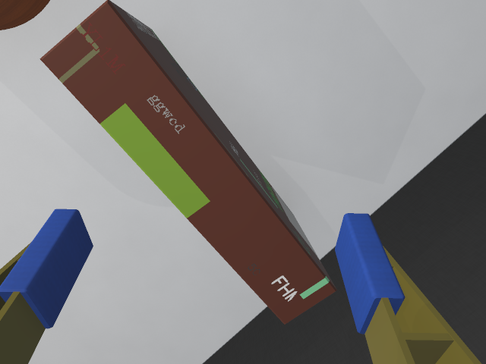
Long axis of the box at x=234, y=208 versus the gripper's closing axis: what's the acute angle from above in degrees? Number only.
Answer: 53
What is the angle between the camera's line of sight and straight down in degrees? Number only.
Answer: 20
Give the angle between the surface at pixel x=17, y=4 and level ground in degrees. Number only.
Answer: 87
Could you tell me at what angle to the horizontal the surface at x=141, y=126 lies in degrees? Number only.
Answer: 0
